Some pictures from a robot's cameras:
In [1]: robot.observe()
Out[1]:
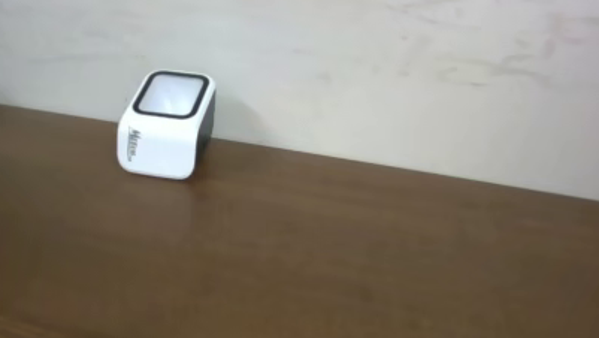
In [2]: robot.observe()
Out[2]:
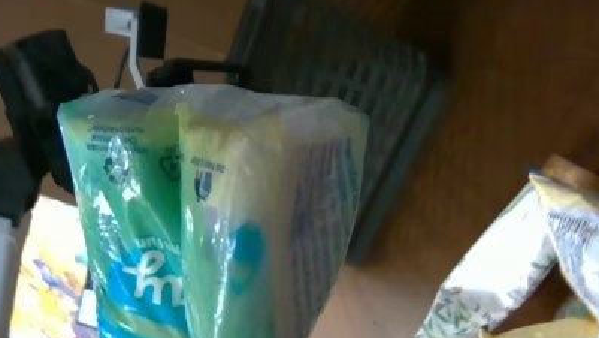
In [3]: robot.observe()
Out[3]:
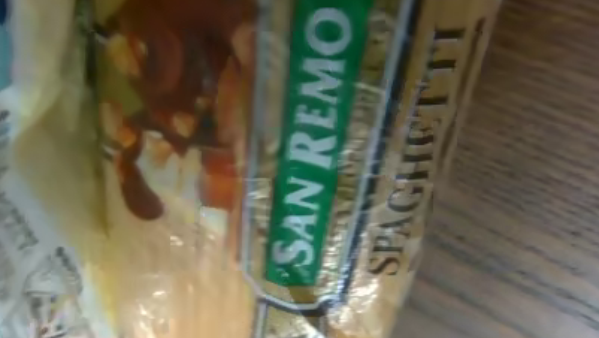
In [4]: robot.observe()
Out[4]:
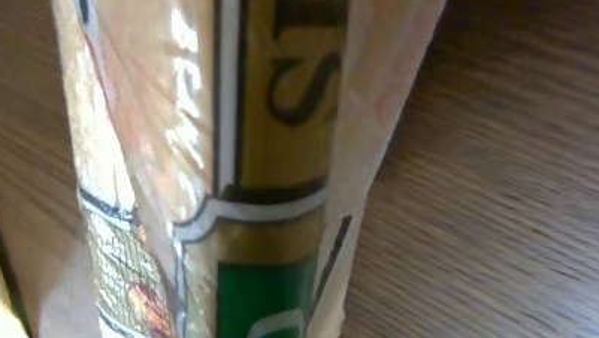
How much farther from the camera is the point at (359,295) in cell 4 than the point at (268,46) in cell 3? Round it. 4 centimetres
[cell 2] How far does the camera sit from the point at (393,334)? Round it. 61 centimetres
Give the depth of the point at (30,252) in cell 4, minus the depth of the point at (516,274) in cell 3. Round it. 6 centimetres
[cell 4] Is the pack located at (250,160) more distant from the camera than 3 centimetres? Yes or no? Yes
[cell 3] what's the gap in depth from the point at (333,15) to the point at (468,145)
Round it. 4 centimetres
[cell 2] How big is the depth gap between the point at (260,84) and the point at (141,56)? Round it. 22 centimetres
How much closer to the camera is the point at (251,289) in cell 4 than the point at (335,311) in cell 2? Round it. 73 centimetres
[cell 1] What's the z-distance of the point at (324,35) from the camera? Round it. 59 centimetres
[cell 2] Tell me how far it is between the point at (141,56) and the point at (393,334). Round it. 44 centimetres
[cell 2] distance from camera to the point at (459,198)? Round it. 60 centimetres
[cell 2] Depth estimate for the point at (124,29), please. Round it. 41 centimetres
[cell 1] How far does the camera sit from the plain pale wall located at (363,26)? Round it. 58 centimetres
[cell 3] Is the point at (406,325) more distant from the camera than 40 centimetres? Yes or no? No
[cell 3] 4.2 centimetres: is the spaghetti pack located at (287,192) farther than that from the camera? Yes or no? Yes
